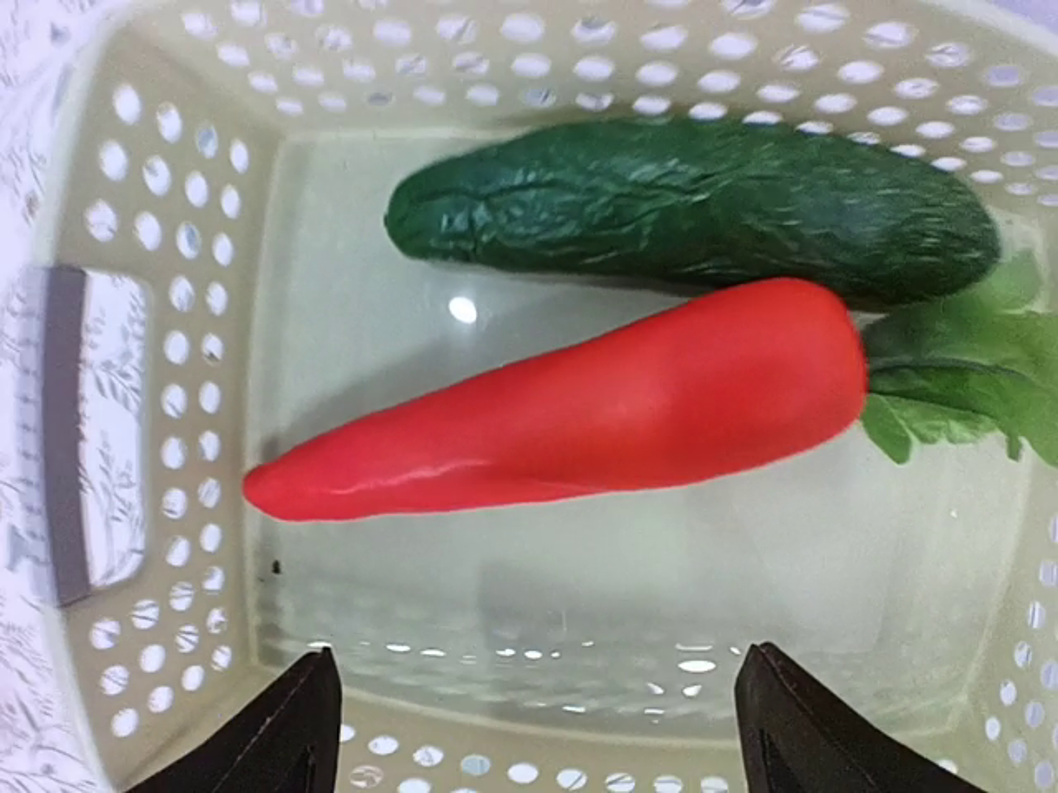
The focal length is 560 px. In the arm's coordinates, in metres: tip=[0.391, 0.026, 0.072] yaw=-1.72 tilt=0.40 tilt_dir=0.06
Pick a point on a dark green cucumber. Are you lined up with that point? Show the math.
Dark green cucumber: at (714, 205)
Where the gripper would land: (557, 559)
Error right in the image: about 0.040 m
Error up in the image: about 0.092 m
Image right, in the arm's axes = (cos(yaw), sin(yaw)) = (cos(-1.72), sin(-1.72)) = (-0.149, -0.989)
Image up, in the arm's axes = (-sin(yaw), cos(yaw)) = (0.989, -0.149)
Move = error right * image right + error up * image up = 0.040 * (-0.149, -0.989) + 0.092 * (0.989, -0.149) = (0.085, -0.053) m
Target = tip + move = (0.391, 0.026) + (0.085, -0.053) = (0.476, -0.027) m
Distance to move = sqrt(0.085^2 + (-0.053)^2) = 0.100 m
Lined up (within 0.02 m)? 0.100 >= 0.02, so no
